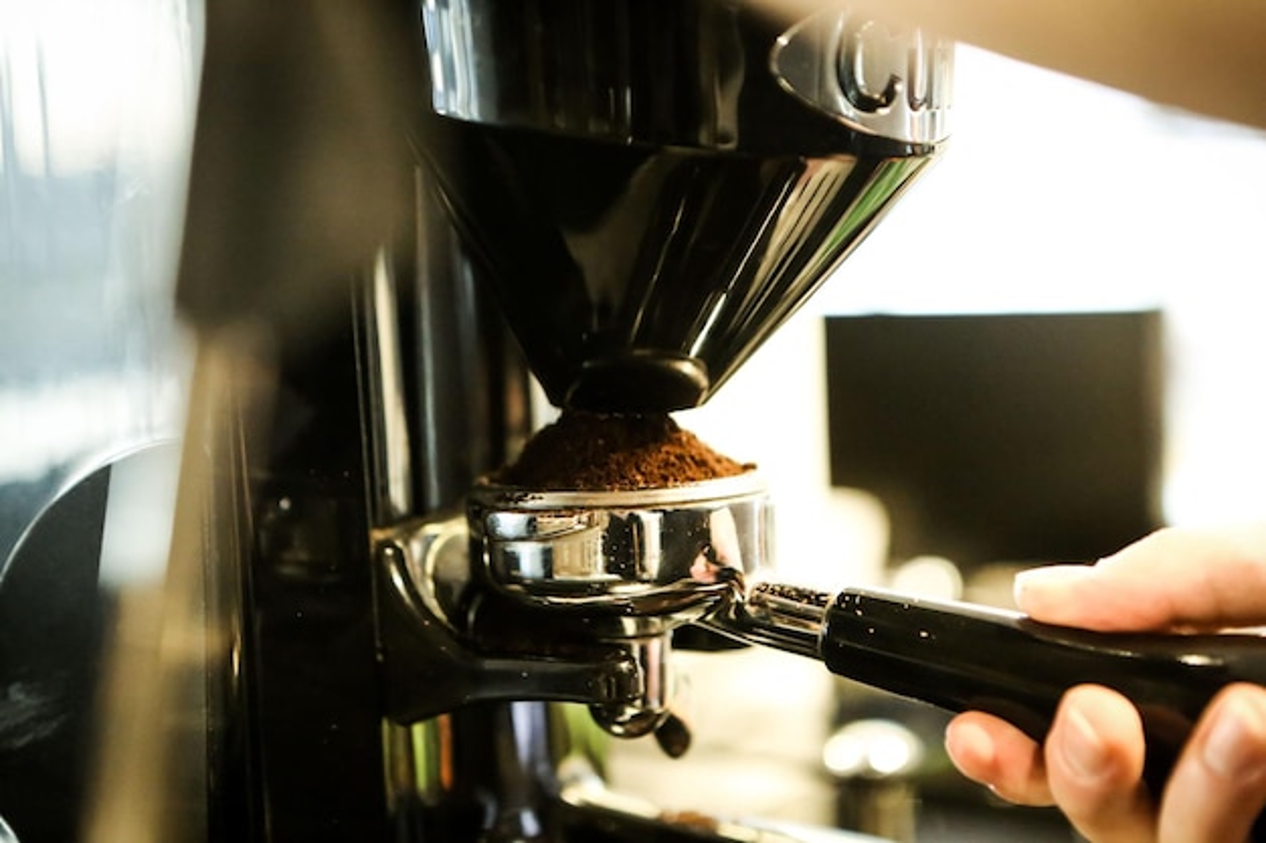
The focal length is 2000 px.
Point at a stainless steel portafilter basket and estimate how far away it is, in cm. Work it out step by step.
Pixel: (625, 565)
Edges: (472, 556), (759, 569)
Span in the image = √((759 − 472)² + (569 − 556)²) = 287 px
True span ≈ 6.6 cm
Distance from the camera = focal length × true span ÷ span in the image = 2000 × 6.6 ÷ 287 = 46.0 cm
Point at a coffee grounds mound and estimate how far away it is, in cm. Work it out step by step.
Pixel: (615, 455)
Edges: (492, 478), (751, 463)
Span in the image = √((751 − 492)² + (478 − 463)²) = 259 px
True span ≈ 6.1 cm
Distance from the camera = focal length × true span ÷ span in the image = 2000 × 6.1 ÷ 259 = 47.1 cm
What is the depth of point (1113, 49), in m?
0.43
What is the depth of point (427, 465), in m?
0.51
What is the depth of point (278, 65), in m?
0.46
